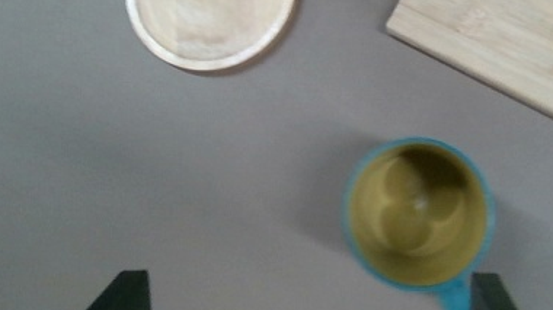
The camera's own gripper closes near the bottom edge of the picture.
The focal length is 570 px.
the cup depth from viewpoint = 38.6 centimetres
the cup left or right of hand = right
